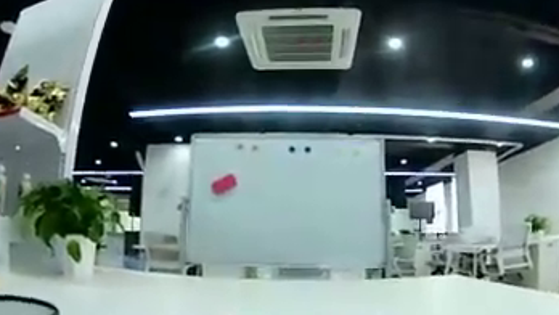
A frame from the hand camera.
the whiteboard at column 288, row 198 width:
59 centimetres
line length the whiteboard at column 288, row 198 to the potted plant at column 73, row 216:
90 centimetres
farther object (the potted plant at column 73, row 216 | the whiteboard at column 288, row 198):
the whiteboard
